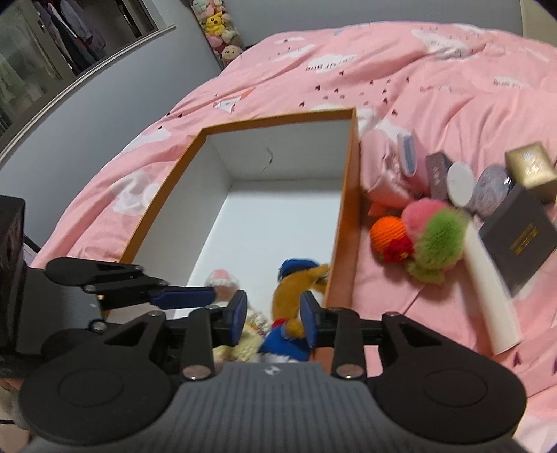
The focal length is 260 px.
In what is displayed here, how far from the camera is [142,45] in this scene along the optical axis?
49.54 inches

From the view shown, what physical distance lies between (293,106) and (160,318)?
1.470ft

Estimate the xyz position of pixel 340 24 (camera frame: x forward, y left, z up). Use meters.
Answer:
(1.442, -0.497, 1.575)

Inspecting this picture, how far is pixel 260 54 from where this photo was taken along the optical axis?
0.878 m

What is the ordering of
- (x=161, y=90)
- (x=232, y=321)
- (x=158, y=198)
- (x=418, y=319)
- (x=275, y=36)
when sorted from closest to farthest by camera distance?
1. (x=232, y=321)
2. (x=418, y=319)
3. (x=158, y=198)
4. (x=275, y=36)
5. (x=161, y=90)

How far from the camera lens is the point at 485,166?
26.3 cm

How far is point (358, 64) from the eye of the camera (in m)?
0.498

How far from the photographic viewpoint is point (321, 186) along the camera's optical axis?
14.45 inches

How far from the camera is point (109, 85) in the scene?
3.749 ft

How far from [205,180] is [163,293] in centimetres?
22.1

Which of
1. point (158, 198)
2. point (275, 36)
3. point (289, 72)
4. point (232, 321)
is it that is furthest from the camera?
point (275, 36)

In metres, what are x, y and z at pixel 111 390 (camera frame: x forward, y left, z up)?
(0.042, 0.036, -0.035)

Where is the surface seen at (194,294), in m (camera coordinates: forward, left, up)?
(0.203, 0.066, -0.049)

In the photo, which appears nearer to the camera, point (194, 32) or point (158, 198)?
point (158, 198)

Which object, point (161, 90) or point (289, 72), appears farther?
point (161, 90)

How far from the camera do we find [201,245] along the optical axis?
0.369 metres

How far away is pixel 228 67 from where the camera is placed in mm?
893

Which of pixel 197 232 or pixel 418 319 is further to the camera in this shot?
pixel 197 232

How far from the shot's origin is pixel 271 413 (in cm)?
4.1

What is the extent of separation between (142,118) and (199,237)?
1498 mm

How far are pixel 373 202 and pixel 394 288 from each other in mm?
97

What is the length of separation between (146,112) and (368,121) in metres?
1.576

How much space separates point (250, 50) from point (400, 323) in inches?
48.55
